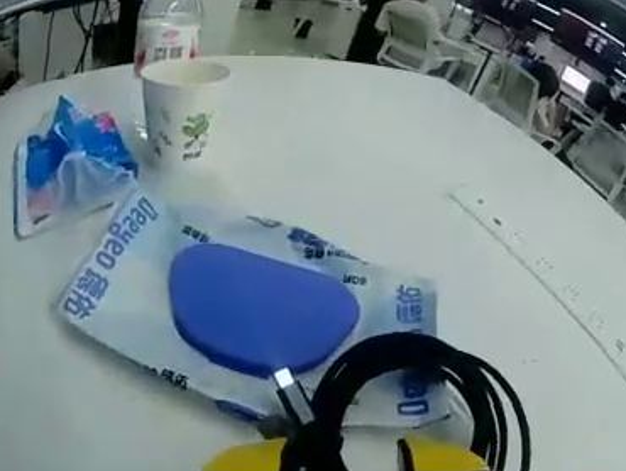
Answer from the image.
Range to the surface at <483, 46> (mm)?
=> Estimated at 2792 mm.
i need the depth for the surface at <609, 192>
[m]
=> 2.006 m.
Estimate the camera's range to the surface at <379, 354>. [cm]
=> I'd estimate 16.0 cm.
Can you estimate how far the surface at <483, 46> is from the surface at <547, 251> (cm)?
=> Around 333.7 cm.
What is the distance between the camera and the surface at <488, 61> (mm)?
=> It's about 2837 mm away.
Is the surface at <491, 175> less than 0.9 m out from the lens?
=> yep
